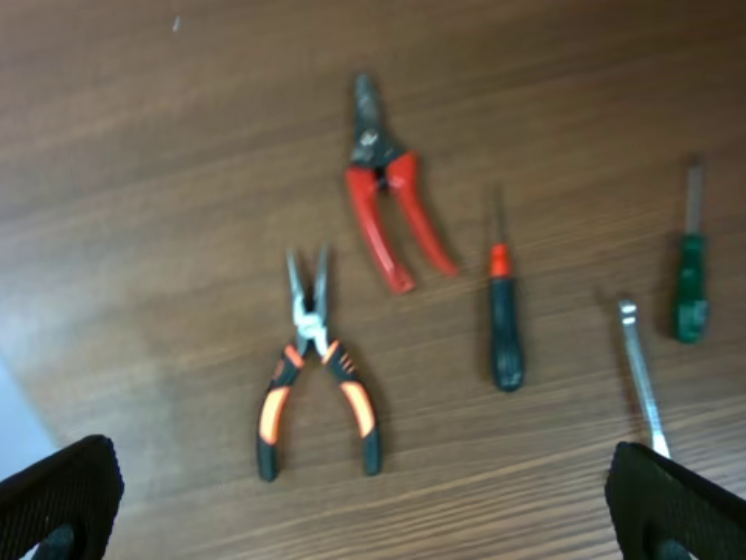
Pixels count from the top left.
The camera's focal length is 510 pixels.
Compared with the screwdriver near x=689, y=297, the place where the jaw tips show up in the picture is lower.
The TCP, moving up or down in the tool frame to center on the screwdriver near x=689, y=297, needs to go 77 millimetres down.
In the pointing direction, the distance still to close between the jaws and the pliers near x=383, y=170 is 297 millimetres.
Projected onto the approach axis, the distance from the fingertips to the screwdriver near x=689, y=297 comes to 224 millimetres.
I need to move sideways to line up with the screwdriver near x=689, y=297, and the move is 214 millimetres to the right.
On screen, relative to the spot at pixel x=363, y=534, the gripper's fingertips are higher.
